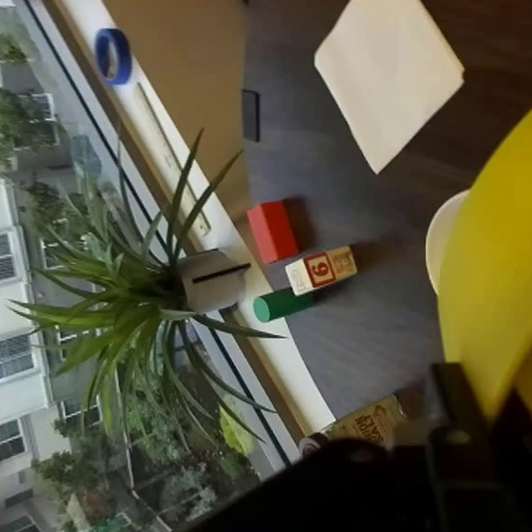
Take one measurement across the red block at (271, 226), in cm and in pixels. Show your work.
True span ≈ 6.1 cm
Opposite edges: (264, 202), (281, 259)
Span in the image = √((281 − 264)² + (259 − 202)²) = 59 px
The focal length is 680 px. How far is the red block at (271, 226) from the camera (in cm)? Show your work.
Depth = focal length × true span / span in the image = 680 × 6.1 / 59 = 70.3 cm
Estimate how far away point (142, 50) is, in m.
1.206
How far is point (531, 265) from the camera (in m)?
0.130
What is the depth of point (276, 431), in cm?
118.6
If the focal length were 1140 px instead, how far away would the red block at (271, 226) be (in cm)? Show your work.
Depth = focal length × true span / span in the image = 1140 × 6.1 / 59 = 117.9 cm
